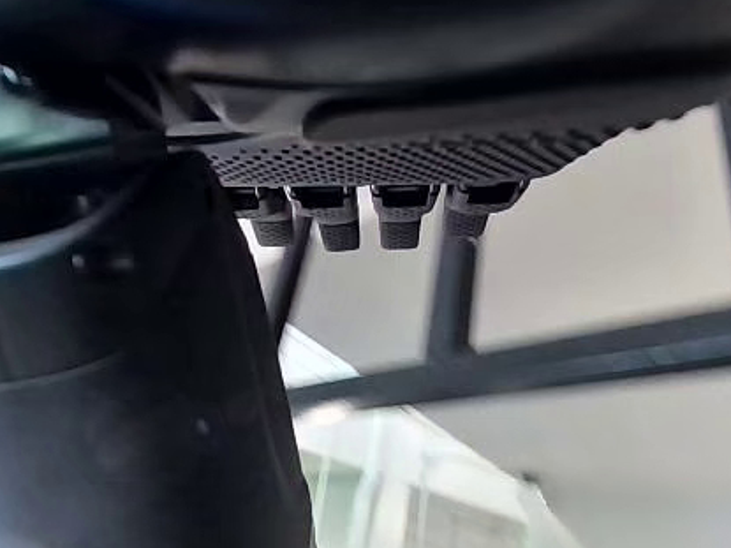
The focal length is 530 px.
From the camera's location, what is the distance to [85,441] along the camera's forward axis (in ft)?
0.166

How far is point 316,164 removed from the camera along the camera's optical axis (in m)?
0.077

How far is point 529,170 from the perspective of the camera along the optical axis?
0.275ft

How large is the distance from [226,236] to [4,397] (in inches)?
1.15

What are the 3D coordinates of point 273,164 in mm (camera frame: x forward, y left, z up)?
(76, 13, 15)

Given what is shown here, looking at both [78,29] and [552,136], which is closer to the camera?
[78,29]

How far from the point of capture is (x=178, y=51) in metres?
0.047

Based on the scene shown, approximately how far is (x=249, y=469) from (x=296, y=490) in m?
0.014

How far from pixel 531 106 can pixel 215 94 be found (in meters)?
0.031

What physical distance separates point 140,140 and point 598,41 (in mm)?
43

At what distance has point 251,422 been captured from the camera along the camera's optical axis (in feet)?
0.212

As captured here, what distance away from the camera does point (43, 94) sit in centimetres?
4.7

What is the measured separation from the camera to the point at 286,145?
0.069 m

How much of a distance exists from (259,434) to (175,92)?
0.041m

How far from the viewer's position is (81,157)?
4.8 cm

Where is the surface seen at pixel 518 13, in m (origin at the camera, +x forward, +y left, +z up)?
(0.048, -0.013, 0.022)

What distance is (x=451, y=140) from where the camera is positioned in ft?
0.216

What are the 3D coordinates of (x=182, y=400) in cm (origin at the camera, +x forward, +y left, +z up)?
(5.5, 2.0, -1.4)
